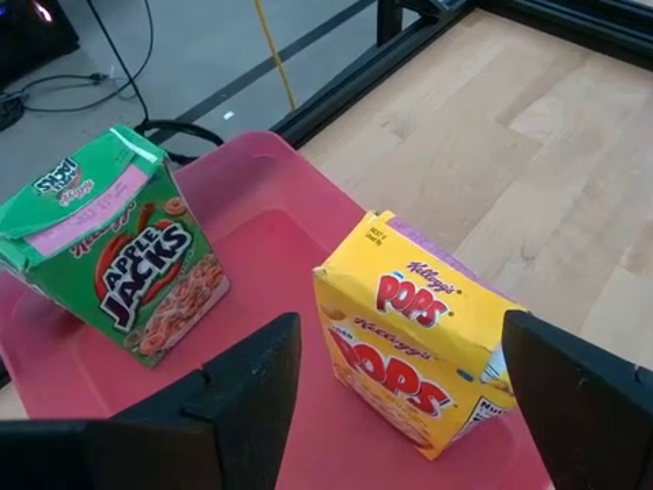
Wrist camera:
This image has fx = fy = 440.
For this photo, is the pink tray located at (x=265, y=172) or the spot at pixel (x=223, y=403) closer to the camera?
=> the spot at pixel (x=223, y=403)
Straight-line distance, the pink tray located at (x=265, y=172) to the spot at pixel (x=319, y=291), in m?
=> approx. 0.159 m
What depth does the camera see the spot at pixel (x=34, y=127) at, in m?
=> approx. 1.789 m
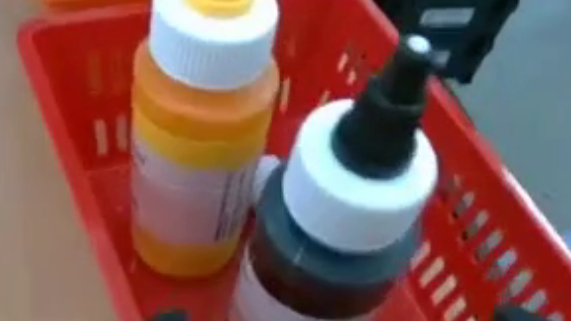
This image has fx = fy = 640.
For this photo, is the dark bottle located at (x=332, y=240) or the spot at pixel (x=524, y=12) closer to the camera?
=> the dark bottle located at (x=332, y=240)
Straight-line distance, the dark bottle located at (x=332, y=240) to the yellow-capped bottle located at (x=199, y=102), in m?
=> approx. 0.045 m
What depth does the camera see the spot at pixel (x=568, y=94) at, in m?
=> approx. 1.663 m
